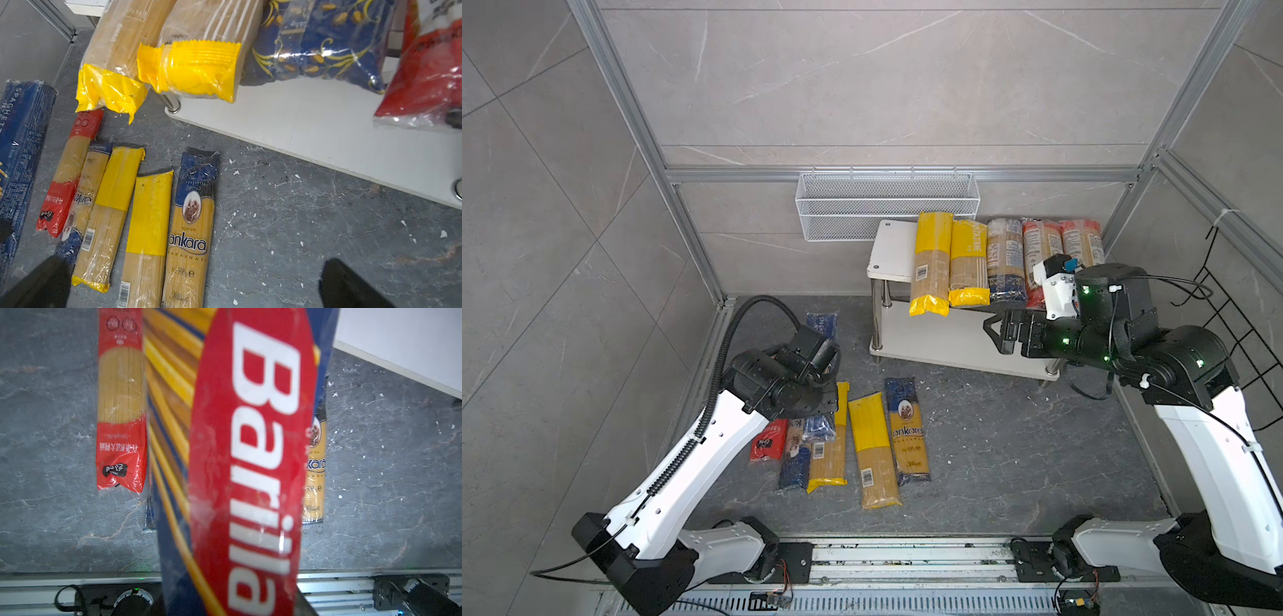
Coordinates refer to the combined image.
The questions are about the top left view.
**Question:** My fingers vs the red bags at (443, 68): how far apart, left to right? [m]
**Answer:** right: 0.115 meters

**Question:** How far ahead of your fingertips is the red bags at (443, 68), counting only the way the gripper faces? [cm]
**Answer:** ~5.4 centimeters

